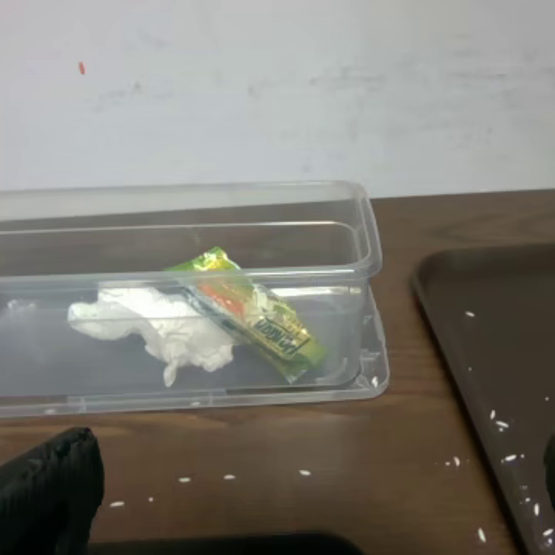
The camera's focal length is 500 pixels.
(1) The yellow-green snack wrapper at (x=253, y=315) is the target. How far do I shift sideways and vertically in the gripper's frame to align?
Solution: left 4.1 cm; down 7.8 cm
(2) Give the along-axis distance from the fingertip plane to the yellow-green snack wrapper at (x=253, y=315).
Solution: around 18.6 cm
